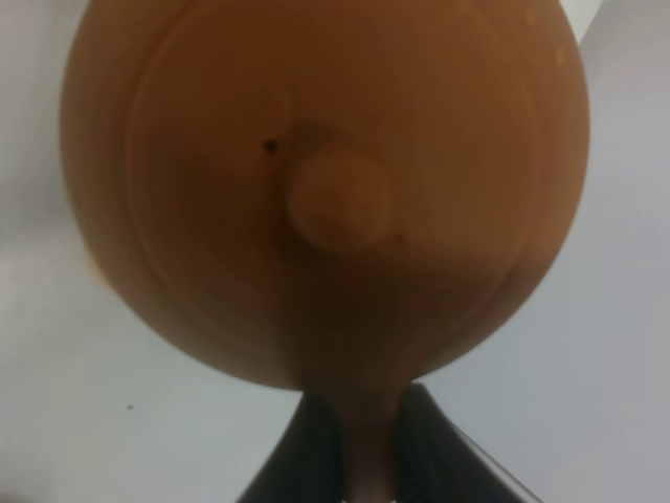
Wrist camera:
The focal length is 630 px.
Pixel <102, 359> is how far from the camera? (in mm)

Looks like 236 millimetres.

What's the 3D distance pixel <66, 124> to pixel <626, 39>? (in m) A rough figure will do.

That's roughly 0.37 metres.

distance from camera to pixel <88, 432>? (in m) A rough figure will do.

I'd estimate 0.26 metres.

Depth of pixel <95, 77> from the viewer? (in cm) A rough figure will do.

Roughly 15 centimetres.

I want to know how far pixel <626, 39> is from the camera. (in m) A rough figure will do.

Looks like 0.41 metres.

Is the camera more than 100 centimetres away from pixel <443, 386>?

No.

